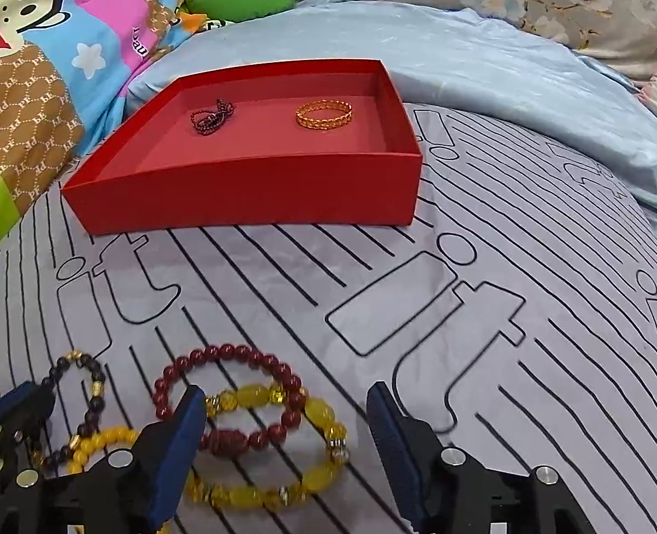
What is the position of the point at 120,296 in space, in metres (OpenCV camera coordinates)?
(-0.126, 0.015, 0.178)

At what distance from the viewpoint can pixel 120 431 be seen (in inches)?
4.78

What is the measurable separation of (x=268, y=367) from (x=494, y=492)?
106 mm

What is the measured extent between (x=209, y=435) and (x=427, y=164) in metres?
0.239

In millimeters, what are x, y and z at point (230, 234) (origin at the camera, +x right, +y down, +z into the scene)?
(-61, -21, 207)

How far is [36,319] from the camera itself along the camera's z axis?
168 millimetres

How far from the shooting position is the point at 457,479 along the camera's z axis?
0.064 m

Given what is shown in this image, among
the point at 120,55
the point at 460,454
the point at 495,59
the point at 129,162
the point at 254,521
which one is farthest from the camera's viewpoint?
the point at 495,59

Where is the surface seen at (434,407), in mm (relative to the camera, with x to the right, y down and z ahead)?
(48, 59, 134)

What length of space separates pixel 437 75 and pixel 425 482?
411 millimetres

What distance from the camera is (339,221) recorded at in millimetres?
207

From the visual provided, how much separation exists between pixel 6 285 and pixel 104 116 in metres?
0.316

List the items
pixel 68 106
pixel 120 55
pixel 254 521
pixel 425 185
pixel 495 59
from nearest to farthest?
pixel 254 521 < pixel 425 185 < pixel 68 106 < pixel 120 55 < pixel 495 59

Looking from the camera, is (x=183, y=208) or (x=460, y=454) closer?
(x=460, y=454)

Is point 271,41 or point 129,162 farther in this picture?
point 271,41

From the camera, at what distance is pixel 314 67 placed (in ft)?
1.110

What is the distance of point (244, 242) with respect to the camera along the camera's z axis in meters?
0.202

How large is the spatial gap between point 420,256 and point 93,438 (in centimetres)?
20.0

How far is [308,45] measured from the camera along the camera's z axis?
0.435 metres

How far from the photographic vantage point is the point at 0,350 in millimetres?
150

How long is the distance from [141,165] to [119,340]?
199mm

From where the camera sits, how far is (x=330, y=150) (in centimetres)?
27.3

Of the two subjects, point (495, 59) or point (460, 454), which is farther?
point (495, 59)
